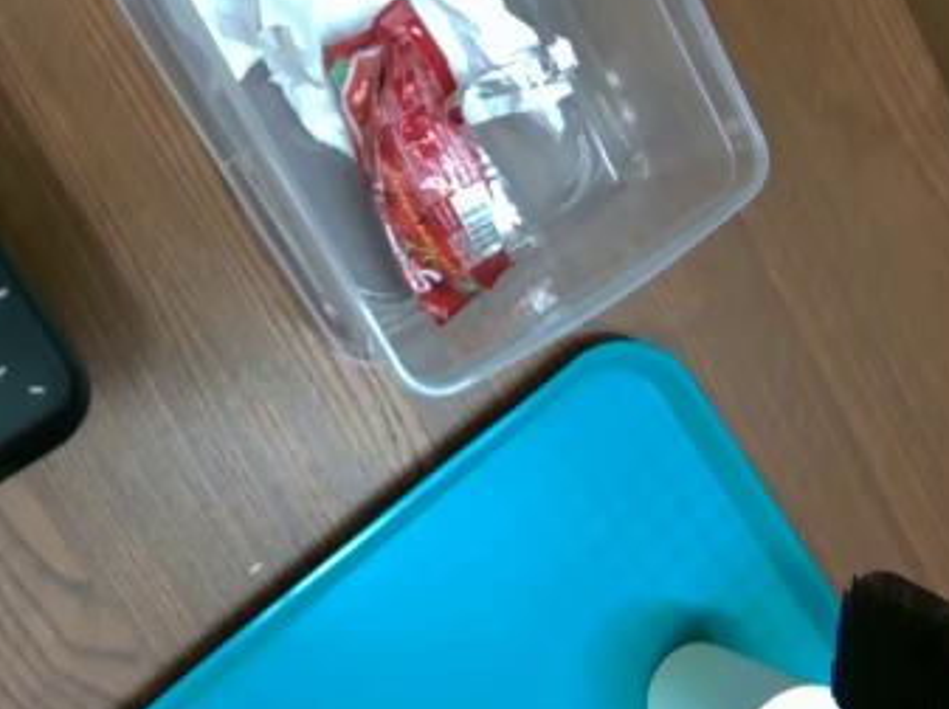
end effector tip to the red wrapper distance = 30.9 cm
